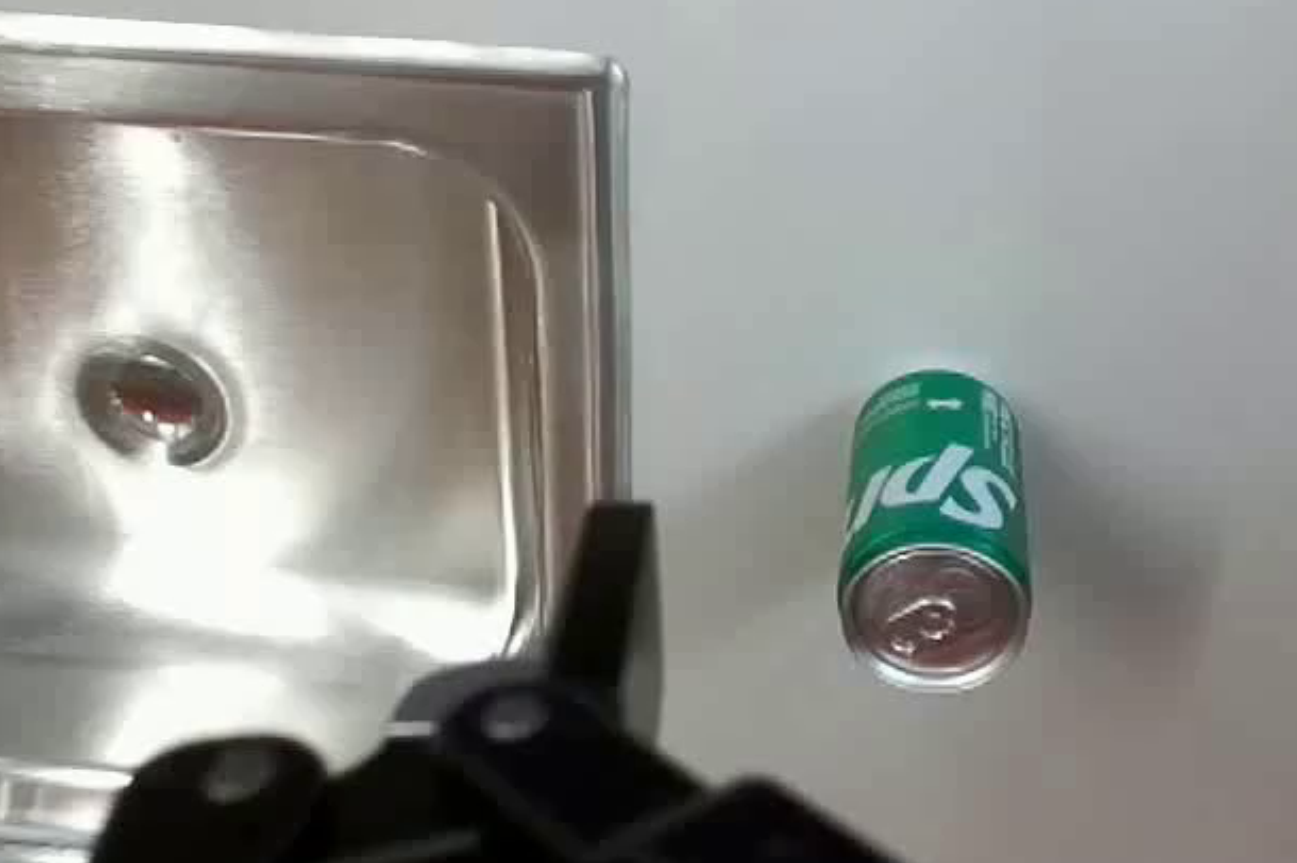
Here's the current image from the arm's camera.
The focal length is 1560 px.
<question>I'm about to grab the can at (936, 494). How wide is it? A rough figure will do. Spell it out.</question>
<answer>Six centimetres</answer>
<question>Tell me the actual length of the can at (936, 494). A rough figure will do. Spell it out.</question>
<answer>Eleven centimetres</answer>
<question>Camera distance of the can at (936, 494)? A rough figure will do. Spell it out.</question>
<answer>Forty-eight centimetres</answer>
